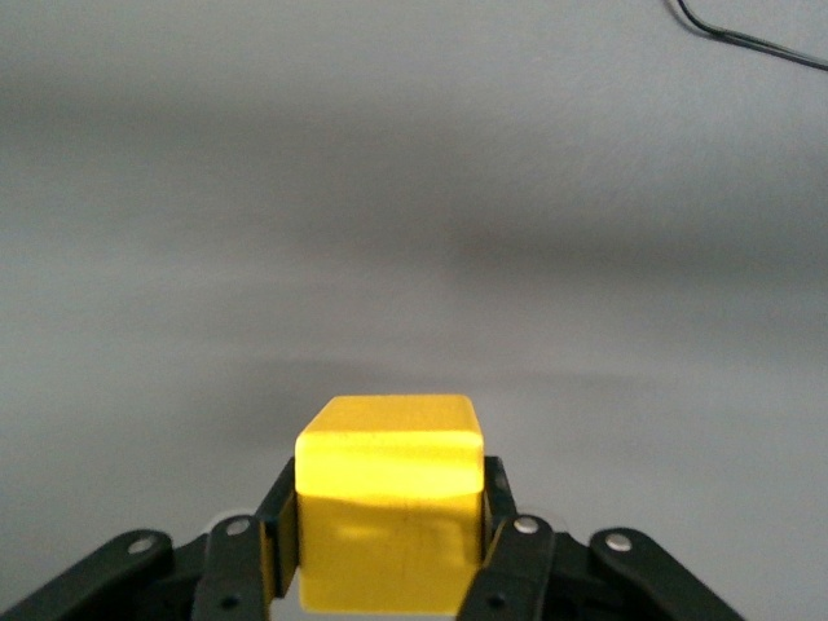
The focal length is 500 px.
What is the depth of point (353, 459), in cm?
12.9
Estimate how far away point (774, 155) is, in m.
0.30
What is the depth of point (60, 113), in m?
0.31
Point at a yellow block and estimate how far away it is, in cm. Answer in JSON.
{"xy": [390, 466], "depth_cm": 12.9}
